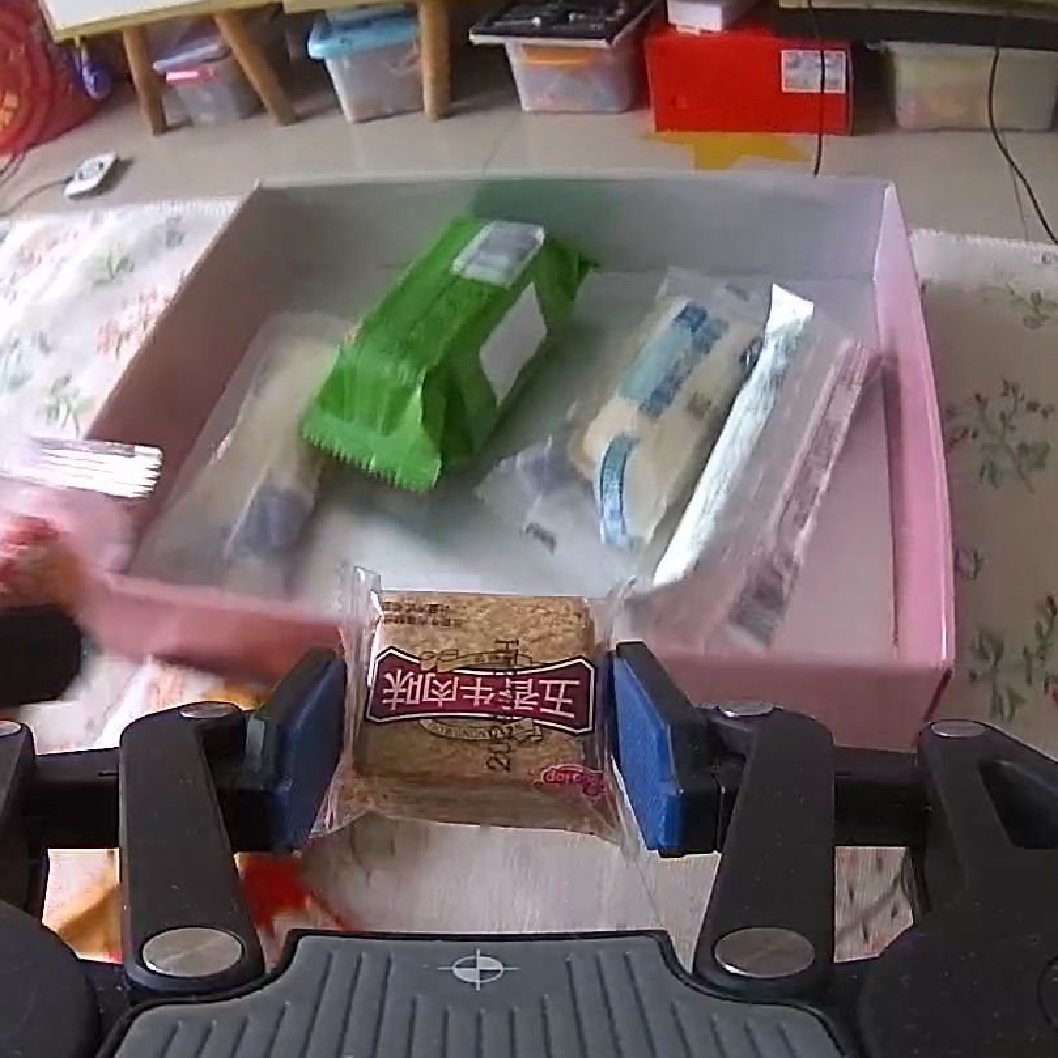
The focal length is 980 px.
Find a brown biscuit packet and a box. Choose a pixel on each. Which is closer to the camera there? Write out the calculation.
Brown biscuit packet: at (476, 718), depth ≈ 13.1 cm
Box: at (287, 263), depth ≈ 40.7 cm
Depths: 13.1 < 40.7
Closer: brown biscuit packet
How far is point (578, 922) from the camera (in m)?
0.213
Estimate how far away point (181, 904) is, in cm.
6.2
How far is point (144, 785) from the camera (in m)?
0.078
